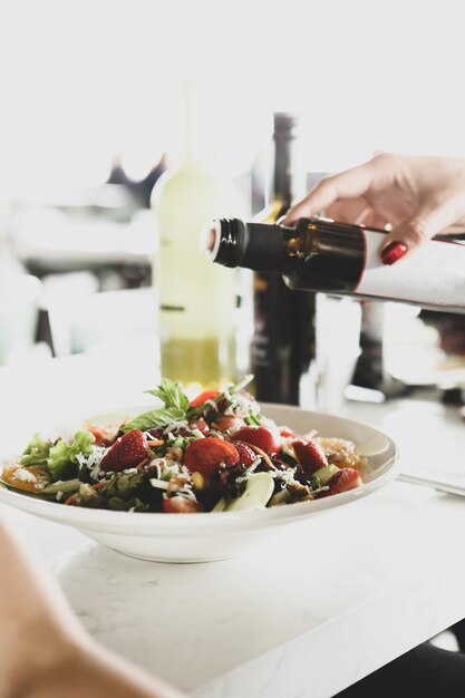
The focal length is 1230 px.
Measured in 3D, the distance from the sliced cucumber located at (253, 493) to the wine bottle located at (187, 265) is 43 cm.
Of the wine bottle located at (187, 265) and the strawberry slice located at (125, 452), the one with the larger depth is the wine bottle.
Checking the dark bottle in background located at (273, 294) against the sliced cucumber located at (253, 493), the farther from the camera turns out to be the dark bottle in background.
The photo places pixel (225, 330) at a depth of 121 cm.
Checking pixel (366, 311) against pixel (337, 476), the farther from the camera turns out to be pixel (366, 311).
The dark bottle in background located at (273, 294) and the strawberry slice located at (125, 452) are 33 cm apart.
